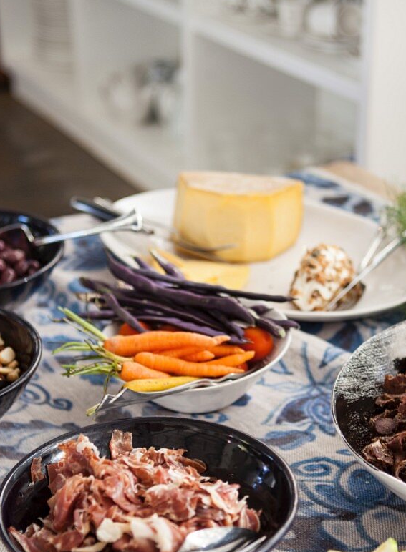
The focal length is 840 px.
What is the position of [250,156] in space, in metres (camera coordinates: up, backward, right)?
(0.46, -3.26, 0.18)

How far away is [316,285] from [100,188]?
107 inches

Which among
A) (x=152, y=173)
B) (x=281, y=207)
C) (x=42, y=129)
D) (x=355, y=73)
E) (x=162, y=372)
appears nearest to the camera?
(x=162, y=372)

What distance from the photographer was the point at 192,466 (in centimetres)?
78

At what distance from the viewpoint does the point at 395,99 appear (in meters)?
2.19

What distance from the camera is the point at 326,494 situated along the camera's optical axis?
0.87 metres

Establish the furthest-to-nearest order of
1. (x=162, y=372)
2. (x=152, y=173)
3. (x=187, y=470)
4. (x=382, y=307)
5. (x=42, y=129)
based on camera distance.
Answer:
(x=42, y=129) > (x=152, y=173) > (x=382, y=307) > (x=162, y=372) > (x=187, y=470)

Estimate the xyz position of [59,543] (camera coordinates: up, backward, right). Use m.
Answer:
(-0.21, -0.67, -0.11)

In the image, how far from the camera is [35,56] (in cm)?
484

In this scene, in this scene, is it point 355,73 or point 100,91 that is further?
point 100,91

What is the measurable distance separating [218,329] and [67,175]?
3051 mm

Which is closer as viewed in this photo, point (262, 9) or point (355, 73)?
point (355, 73)

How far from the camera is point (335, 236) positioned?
1455mm

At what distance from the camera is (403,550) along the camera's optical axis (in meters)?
0.79

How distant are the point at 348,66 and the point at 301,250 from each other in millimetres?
1125

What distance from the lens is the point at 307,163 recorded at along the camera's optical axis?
2985mm

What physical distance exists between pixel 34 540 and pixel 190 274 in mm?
619

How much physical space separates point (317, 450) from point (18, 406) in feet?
1.24

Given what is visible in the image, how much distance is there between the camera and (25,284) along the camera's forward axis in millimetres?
1180

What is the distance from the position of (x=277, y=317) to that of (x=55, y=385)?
30cm

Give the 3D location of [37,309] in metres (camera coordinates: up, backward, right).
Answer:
(-0.05, -1.30, -0.25)

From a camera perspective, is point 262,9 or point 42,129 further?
point 42,129

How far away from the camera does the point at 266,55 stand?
259 cm
